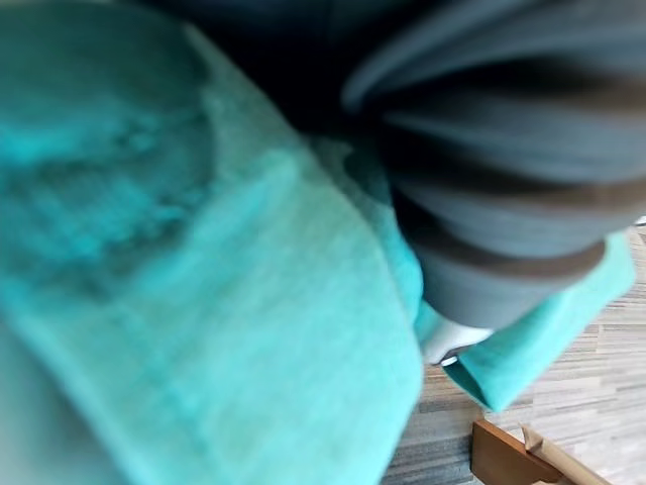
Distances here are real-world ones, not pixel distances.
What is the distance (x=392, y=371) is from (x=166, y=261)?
0.170 feet

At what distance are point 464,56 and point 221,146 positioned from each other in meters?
0.046

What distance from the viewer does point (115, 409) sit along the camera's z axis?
0.151ft

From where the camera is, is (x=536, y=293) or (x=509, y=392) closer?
(x=536, y=293)

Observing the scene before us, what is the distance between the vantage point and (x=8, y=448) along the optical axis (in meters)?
0.044

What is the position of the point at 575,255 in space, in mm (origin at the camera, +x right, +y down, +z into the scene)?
(60, 1, 75)

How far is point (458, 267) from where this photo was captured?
2.97 inches

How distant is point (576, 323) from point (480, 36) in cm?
11.2

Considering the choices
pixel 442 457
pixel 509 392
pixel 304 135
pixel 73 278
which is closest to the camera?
pixel 73 278

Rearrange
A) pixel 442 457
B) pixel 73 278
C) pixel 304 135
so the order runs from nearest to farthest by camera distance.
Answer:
pixel 73 278, pixel 304 135, pixel 442 457

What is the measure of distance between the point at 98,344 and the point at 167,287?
0.012 metres

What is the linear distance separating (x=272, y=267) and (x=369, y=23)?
0.051 m

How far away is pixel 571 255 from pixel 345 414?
66 mm

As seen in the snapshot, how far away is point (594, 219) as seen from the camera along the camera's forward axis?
2.48 inches

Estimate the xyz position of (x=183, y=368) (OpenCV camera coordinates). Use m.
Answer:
(-0.024, 0.019, 0.050)

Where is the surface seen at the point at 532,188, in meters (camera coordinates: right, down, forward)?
(0.040, -0.013, 0.061)

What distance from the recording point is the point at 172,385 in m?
0.049

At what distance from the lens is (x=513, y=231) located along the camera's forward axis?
6.6 cm

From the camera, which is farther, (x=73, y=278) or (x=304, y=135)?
(x=304, y=135)

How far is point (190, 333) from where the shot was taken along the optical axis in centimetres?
5.1

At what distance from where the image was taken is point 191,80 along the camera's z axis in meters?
0.054

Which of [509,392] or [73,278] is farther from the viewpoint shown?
[509,392]

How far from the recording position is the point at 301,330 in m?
0.060
